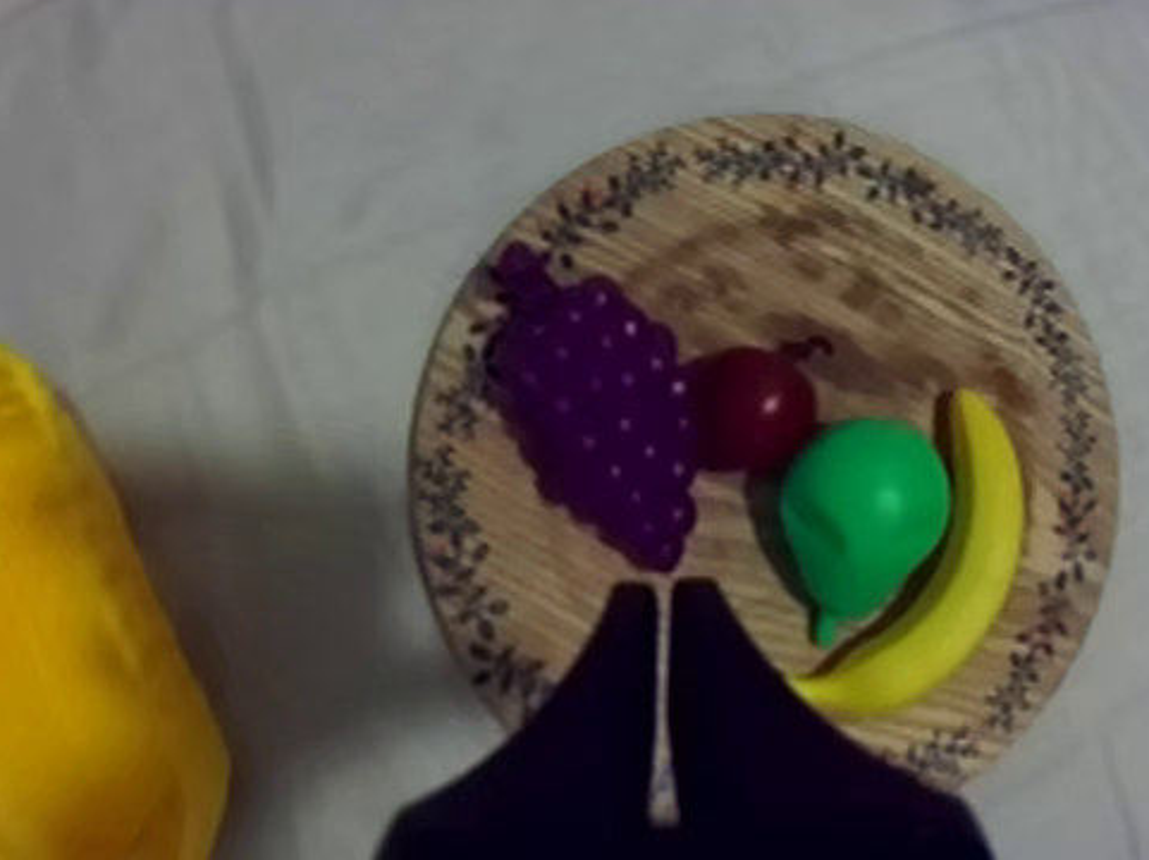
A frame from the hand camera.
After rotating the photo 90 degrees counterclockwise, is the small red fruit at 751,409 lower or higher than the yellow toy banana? lower
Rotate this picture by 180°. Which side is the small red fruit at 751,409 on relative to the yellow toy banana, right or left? right
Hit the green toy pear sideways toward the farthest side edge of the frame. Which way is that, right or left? left
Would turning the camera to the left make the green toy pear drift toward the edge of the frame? yes
